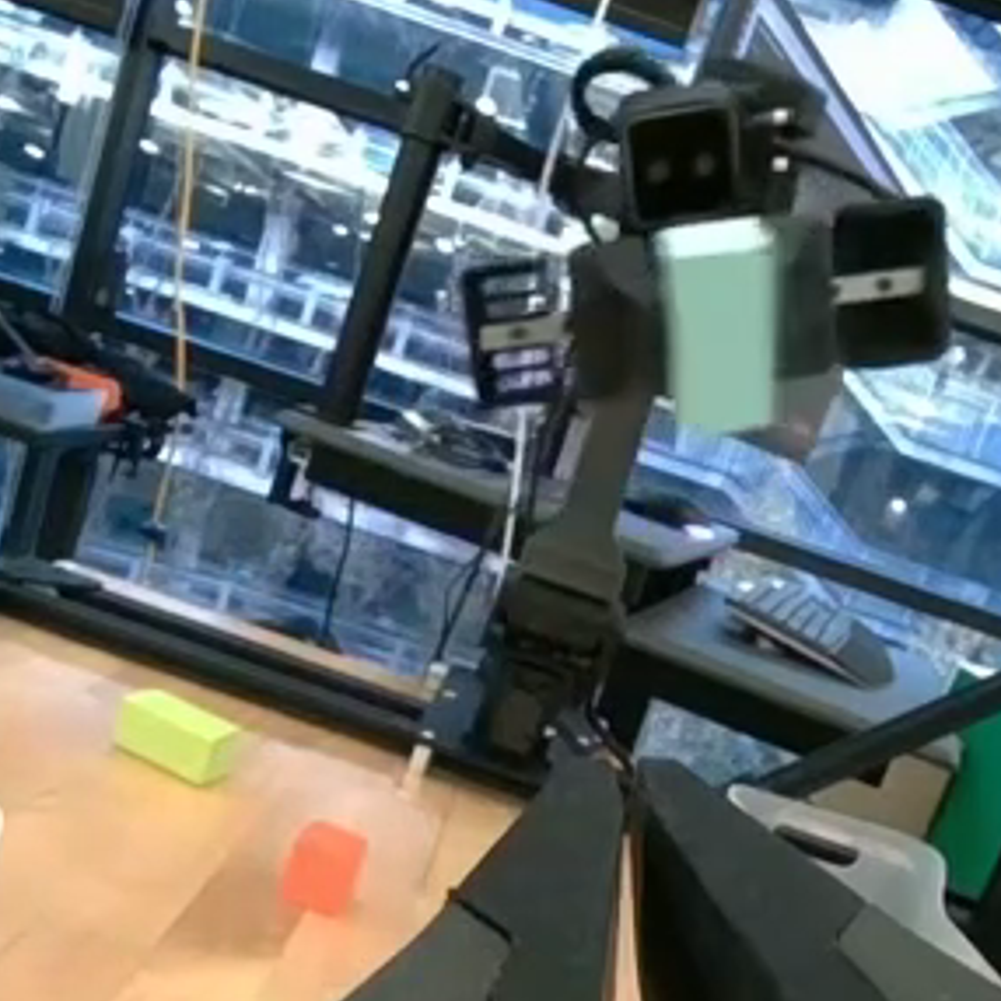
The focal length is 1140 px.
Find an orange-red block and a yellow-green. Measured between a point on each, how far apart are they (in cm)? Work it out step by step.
Orange-red block: at (323, 866), depth ≈ 54.0 cm
Yellow-green: at (183, 733), depth ≈ 62.5 cm
Offset across the image ≈ 10.7 cm
Depth offset = 62.5 - 54.0 = 8.5 cm
Straight-line distance = √(offset across the image² + depth offset²) = √(10.7² + 8.5²) = 13.7 cm
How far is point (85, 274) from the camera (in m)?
3.507
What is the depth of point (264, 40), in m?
3.388
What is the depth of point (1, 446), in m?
2.907
